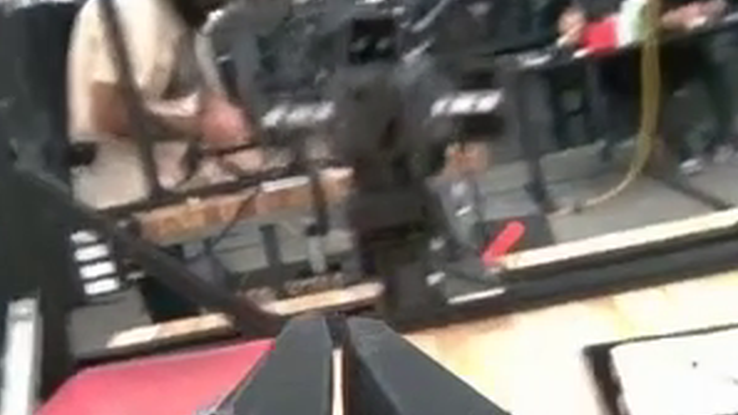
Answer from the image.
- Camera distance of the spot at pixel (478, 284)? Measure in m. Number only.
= 0.79
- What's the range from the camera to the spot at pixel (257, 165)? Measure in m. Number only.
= 1.96
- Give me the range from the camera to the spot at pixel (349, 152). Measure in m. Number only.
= 0.60
